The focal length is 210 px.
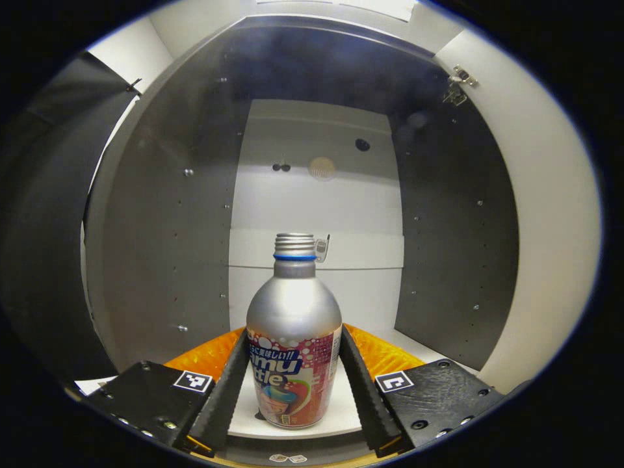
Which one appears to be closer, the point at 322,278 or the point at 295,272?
the point at 295,272

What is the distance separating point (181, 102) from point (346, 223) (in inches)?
13.07

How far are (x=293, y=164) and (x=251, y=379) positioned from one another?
1.336 feet

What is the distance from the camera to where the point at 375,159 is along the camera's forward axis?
41.4 centimetres

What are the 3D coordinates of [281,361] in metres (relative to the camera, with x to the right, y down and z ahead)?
(-0.015, 0.077, 0.091)

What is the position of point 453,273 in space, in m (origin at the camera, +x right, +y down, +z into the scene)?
(0.211, 0.065, 0.253)

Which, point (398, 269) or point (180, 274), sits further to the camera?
point (398, 269)

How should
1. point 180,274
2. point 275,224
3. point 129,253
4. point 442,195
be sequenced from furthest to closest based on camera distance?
1. point 275,224
2. point 442,195
3. point 180,274
4. point 129,253

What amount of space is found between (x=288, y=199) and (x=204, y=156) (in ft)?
0.628

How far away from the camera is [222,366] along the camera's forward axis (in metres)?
0.080

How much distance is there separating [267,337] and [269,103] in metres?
0.517

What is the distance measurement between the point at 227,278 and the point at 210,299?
0.294 feet

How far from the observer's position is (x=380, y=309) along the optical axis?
0.378 meters

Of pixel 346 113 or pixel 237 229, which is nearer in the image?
pixel 237 229

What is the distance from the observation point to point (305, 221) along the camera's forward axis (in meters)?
0.366

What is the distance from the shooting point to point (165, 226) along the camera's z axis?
0.131 metres

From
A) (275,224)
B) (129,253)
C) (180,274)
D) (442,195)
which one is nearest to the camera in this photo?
(129,253)

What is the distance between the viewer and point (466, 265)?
0.228 m

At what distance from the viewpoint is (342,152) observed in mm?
403

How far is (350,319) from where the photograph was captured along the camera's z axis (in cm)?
36.5

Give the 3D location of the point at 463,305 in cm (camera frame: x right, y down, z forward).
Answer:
(21.4, 11.2, 21.9)

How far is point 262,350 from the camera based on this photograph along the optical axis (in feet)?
0.310

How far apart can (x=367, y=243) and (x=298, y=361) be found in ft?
1.029
